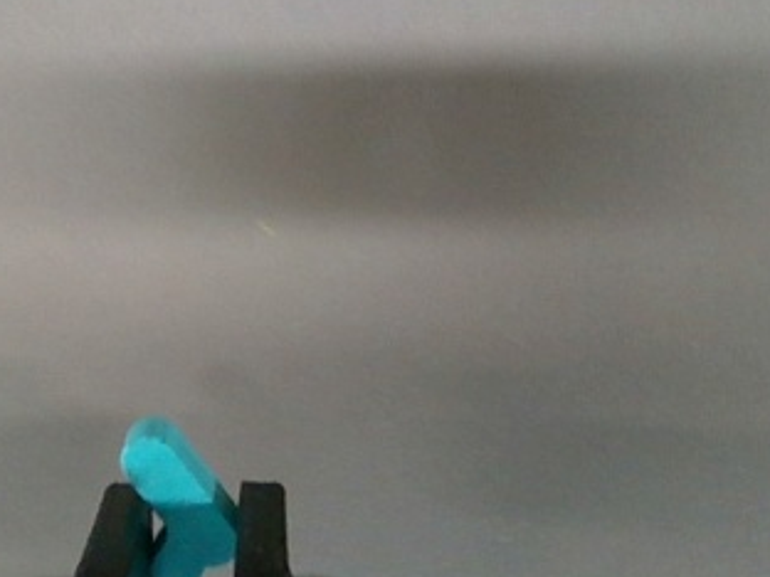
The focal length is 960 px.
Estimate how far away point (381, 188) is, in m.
0.18
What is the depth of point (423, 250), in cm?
18.5
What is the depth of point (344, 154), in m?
0.18
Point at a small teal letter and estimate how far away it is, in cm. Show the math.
Location: (171, 459)
Edge pixels: (158, 418), (203, 572)
Apparent size = √((203 − 158)² + (572 − 418)²) = 160 px
Physical size ≈ 2.5 cm
Distance = focal length × physical size ÷ apparent size = 960 × 2.5 ÷ 160 = 15.0 cm
